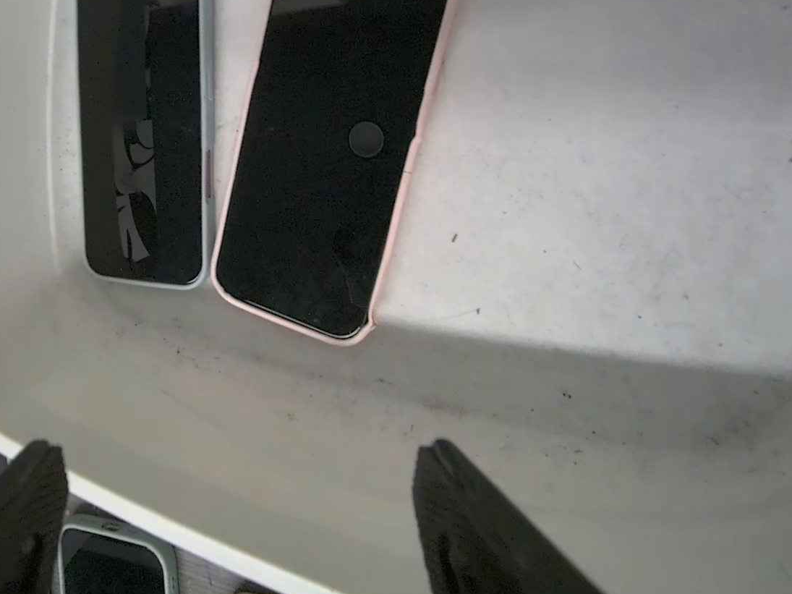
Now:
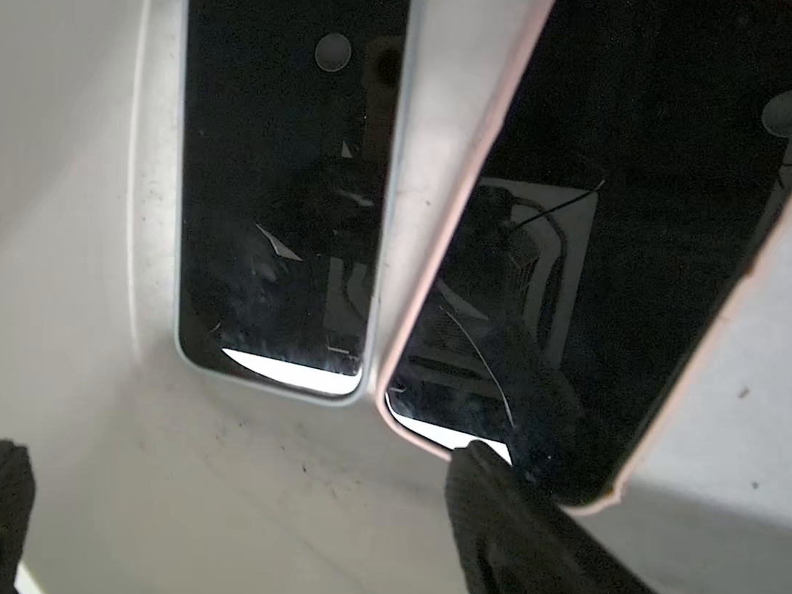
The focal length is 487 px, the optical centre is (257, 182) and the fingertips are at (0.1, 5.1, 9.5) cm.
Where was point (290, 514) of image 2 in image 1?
[163, 379]
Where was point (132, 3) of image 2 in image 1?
[42, 19]
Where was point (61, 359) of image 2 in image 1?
out of view
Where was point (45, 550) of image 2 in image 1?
out of view
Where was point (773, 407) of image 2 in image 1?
[476, 245]
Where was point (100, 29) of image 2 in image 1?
[16, 33]
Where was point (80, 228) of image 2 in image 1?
[7, 164]
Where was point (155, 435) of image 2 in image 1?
[67, 326]
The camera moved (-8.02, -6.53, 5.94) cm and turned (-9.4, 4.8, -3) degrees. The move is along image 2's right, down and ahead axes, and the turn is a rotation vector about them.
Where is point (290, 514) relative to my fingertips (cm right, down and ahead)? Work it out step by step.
Same point in image 1: (163, 379)
Lens distortion: small
Without the rotation = (163, 379) rotated by (9.4, -4.8, 3) degrees = (118, 288)
Parallax in y = 288 - 514 = -226 px
Pixels from centre = 288 - 182 = 106 px
Depth = (focal length * move down - pixels from centre * move ahead) / parallax = (487 * (-6.53) - 106 * 5.94) / (-226) = (-3180.11 - 629.64) / (-226) = -3809.75 / (-226) = 16.9 cm
Right of the camera: about 1.2 cm
Down from the camera: about 10.8 cm
Offset = (right, down, depth) - fingertips = (1.2, 10.8, 16.9) - (0.1, 5.1, 9.5) = (1.1, 5.7, 7.4) cm
Between the fingers? no
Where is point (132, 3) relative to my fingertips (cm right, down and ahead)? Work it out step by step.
Same point in image 1: (42, 19)
Lens distortion: small
Without the rotation = (42, 19) rotated by (9.4, -4.8, 3) degrees = (-16, -100)
Parallax in x = -16 - 132 = -148 px
Pixels from centre = -16 - 257 = -273 px
Depth = (focal length * move right - pixels from centre * move ahead) / parallax = (487 * (-8.02) - (-273) * 5.94) / (-148) = (-3905.74 - (-1621.62)) / (-148) = -2284.12 / (-148) = 15.4 cm
Right of the camera: about -4.0 cm
Down from the camera: about -5.3 cm
Offset = (right, down, depth) - fingertips = (-4.0, -5.3, 15.4) - (0.1, 5.1, 9.5) = (-4.1, -10.4, 5.9) cm
Between the fingers? no
